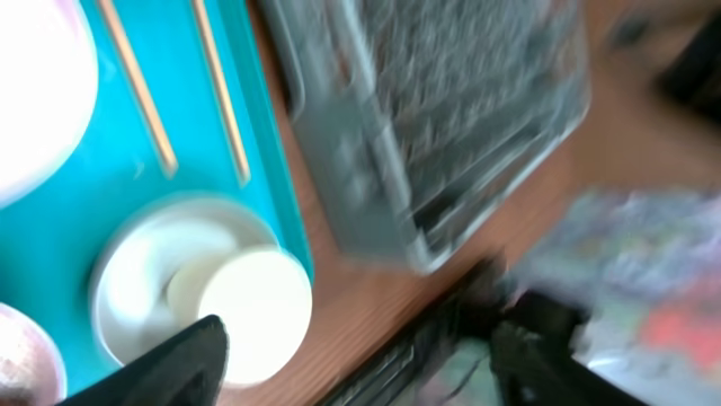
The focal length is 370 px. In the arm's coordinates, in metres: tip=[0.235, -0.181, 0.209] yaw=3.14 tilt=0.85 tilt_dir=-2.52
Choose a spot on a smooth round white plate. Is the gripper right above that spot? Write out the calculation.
Smooth round white plate: at (49, 67)
Going straight down, the gripper lands at: (150, 252)
Gap right in the image ≈ -0.054 m
Gap up in the image ≈ 0.114 m
Image right, in the arm's axes = (cos(yaw), sin(yaw)) = (cos(3.14), sin(3.14)) = (-1.000, 0.002)
Image up, in the arm's axes = (-sin(yaw), cos(yaw)) = (-0.002, -1.000)
Move = gap right × image right + gap up × image up = -0.054 × (-1.000, 0.002) + 0.114 × (-0.002, -1.000) = (0.054, -0.114) m
Goal = tip + move = (0.235, -0.181) + (0.054, -0.114) = (0.289, -0.295) m
Distance to move = √(0.054² + (-0.114)²) = 0.126 m
Lined up (within 0.02 m)? 0.126 ≥ 0.02, so no
